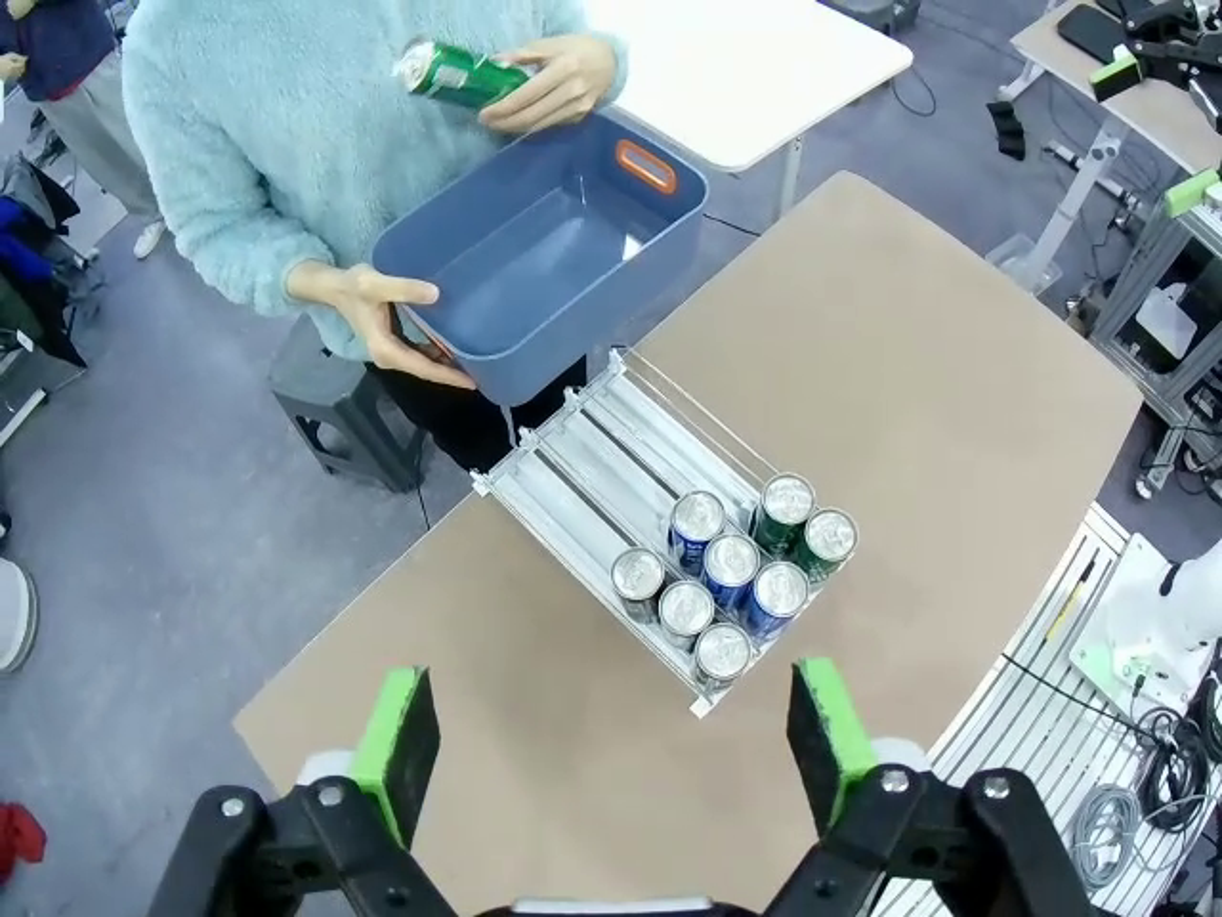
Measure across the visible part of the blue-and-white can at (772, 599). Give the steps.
Real size ≈ 4.8 cm
Edges: (754, 581), (791, 618)
Apparent size = √((791 − 754)² + (618 − 581)²) = 52 px
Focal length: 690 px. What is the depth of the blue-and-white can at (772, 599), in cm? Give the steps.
Distance = focal length × real size ÷ apparent size = 690 × 4.8 ÷ 52 = 63.7 cm
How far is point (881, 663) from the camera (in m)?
0.70
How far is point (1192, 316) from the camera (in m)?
1.56
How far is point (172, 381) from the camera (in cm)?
200.9
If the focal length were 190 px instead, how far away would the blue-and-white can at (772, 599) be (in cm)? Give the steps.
Distance = focal length × real size ÷ apparent size = 190 × 4.8 ÷ 52 = 17.5 cm
